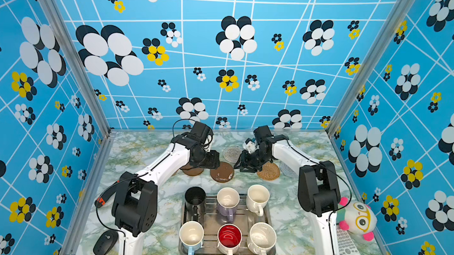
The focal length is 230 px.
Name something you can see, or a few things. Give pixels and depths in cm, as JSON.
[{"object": "purple mug", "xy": [228, 200], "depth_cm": 96.2}, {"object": "black mug", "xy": [195, 197], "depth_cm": 94.8}, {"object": "white mug", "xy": [259, 192], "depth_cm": 90.7}, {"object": "metal tray", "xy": [229, 226], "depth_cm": 82.4}, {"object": "white calculator", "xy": [346, 245], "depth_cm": 84.1}, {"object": "white mug", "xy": [262, 237], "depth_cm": 86.6}]
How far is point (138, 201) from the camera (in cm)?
53.1
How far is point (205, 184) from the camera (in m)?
1.03
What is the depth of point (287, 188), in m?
1.01
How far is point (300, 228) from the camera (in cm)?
90.0
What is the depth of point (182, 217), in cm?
91.8
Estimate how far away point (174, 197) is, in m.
0.98
